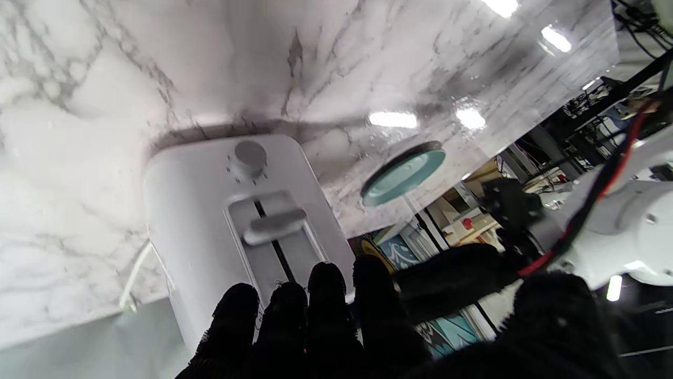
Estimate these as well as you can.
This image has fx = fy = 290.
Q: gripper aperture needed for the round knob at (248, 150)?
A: 0.9 in
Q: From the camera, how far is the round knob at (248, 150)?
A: 8.5 in
